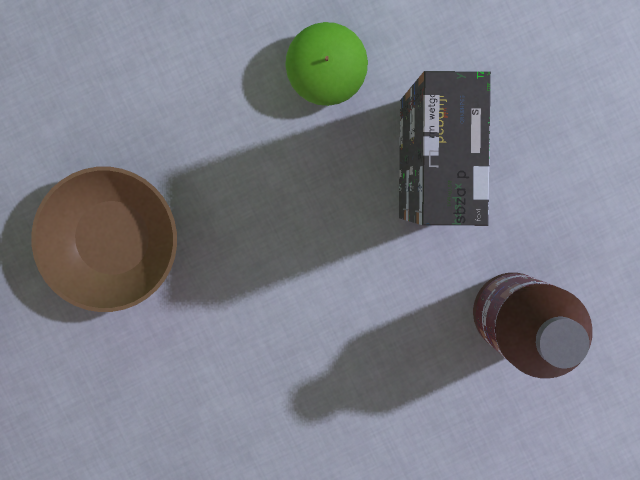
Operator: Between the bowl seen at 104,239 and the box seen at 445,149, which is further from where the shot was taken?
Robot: the bowl
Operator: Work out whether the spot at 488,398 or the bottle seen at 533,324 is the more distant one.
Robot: the spot at 488,398
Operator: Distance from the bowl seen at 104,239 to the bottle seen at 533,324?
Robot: approx. 338 mm
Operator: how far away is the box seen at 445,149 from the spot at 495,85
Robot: approx. 215 mm
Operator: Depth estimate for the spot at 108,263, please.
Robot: approx. 847 mm
